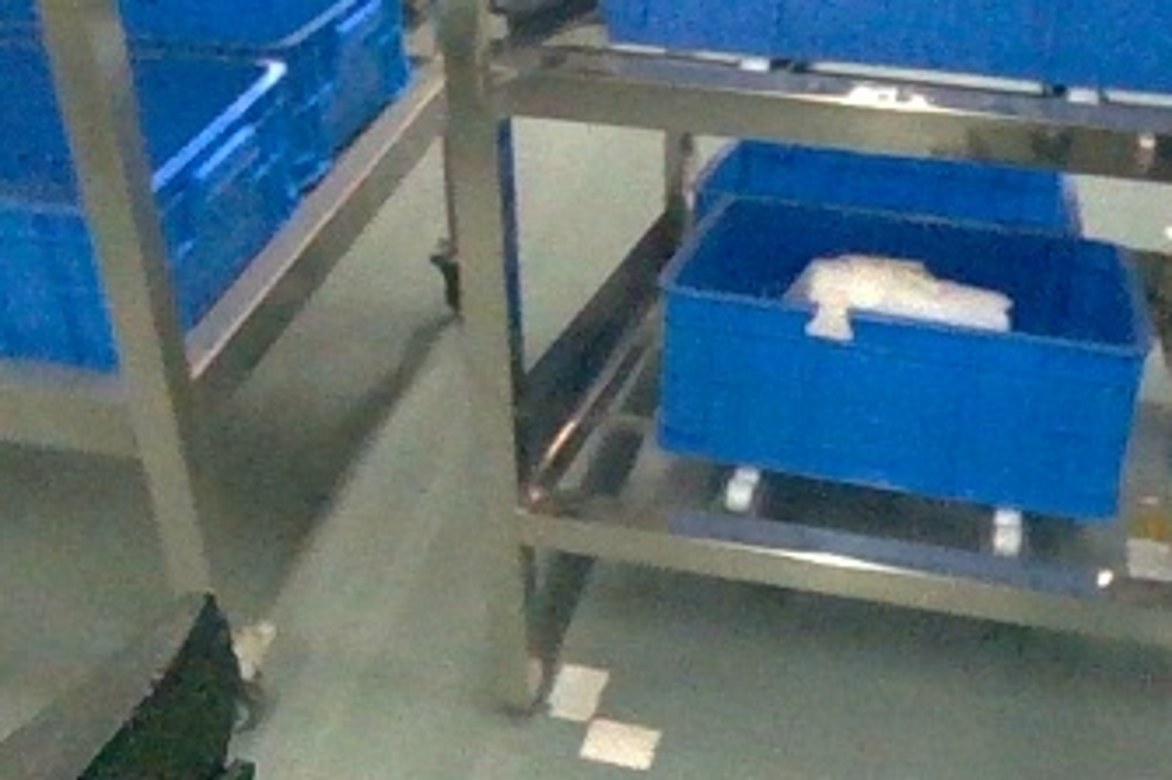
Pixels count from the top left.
> check: width of the blue crate at (1012, 417) < 90 cm? Reply YES or NO.
YES
